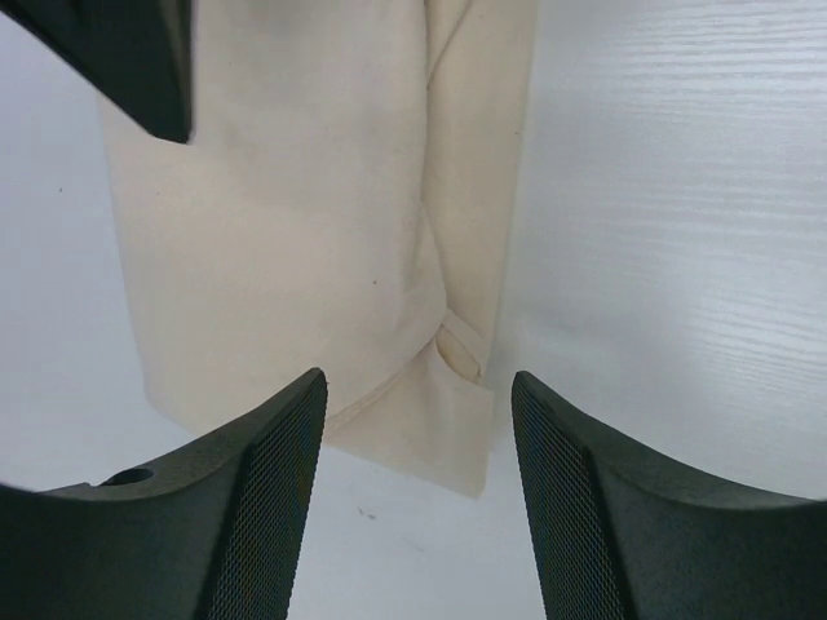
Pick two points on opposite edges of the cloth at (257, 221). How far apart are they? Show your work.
Real size: about 21.9 cm
Edge pixels: (113, 206), (504, 248)
Apparent size = sqrt((504 - 113)^2 + (248 - 206)^2) = 393 px
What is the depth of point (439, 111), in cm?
26.5
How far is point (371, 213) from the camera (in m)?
0.226
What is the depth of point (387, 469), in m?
0.325
